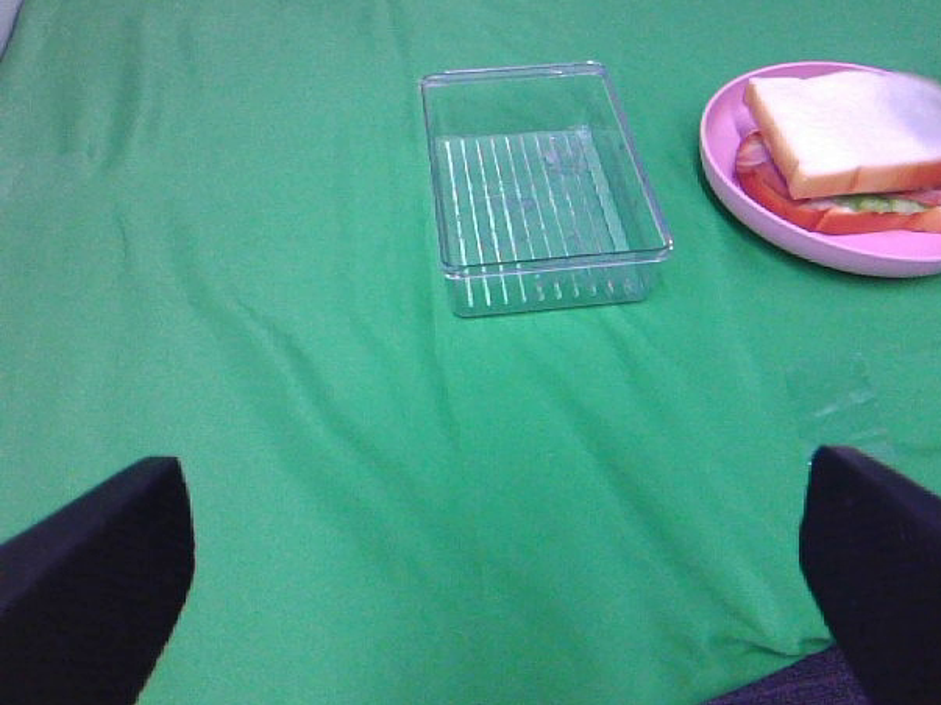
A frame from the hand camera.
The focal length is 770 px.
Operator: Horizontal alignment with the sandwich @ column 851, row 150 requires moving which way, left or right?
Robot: Right.
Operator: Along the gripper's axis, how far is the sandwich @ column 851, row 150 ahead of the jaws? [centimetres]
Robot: Approx. 38.3 centimetres.
